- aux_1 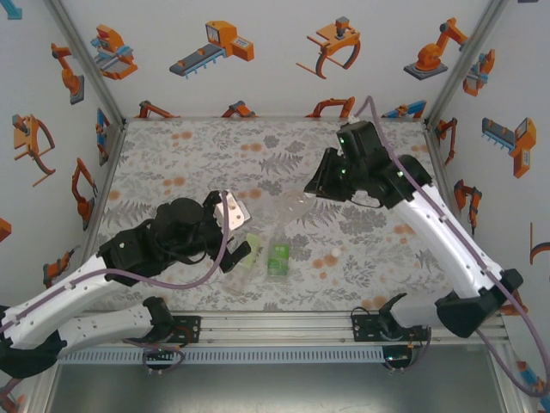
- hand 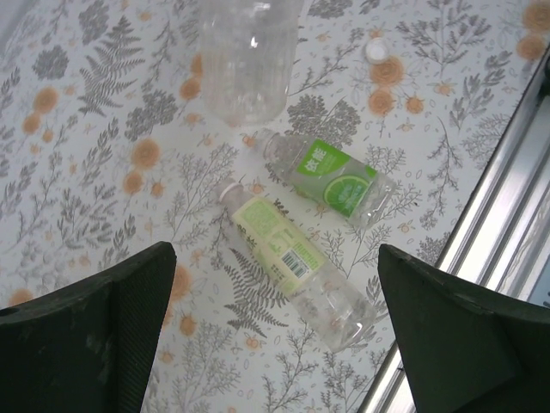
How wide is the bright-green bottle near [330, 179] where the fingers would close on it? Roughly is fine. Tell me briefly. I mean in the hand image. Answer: Around 6cm, I'd say.
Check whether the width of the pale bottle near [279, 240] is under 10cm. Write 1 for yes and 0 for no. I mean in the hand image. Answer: 1
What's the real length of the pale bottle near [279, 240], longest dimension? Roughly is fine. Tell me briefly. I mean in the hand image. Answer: 21cm or so.
